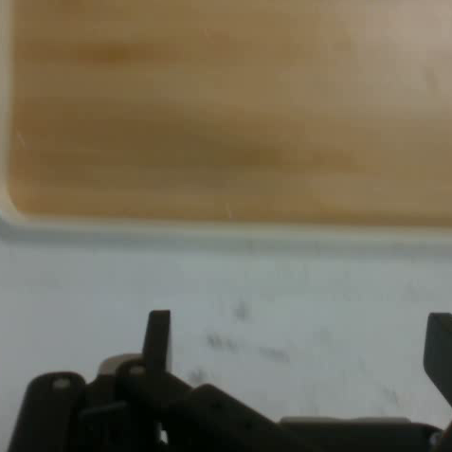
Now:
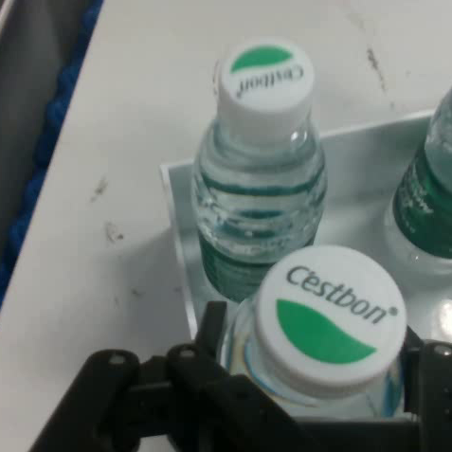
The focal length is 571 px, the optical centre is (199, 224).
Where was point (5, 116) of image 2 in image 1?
out of view
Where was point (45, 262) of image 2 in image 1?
out of view
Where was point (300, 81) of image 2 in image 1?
out of view
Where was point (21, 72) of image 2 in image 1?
out of view
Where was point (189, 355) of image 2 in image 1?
on the gripper
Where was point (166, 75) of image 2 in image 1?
out of view
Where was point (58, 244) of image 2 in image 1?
out of view
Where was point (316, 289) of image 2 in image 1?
out of view
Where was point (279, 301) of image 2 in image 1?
out of view
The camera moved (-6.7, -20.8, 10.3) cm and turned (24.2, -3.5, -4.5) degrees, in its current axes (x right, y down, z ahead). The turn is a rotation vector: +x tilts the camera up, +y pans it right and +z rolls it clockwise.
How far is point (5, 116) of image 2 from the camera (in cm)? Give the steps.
Same point in image 1: out of view, so can't triangulate
Estimated depth: about 63.3 cm
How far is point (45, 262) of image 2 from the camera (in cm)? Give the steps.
Same point in image 1: out of view, so can't triangulate
Estimated depth: about 38.0 cm
